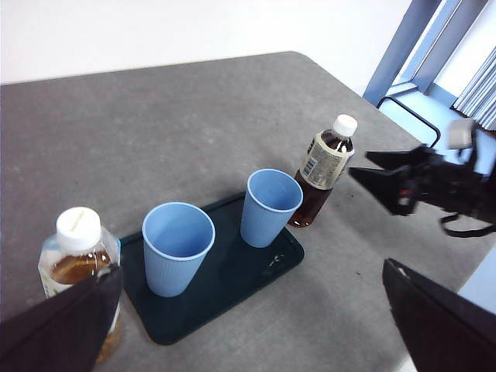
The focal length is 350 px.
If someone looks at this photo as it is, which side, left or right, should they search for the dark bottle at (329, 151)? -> Right.
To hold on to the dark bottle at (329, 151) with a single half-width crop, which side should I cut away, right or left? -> Left.
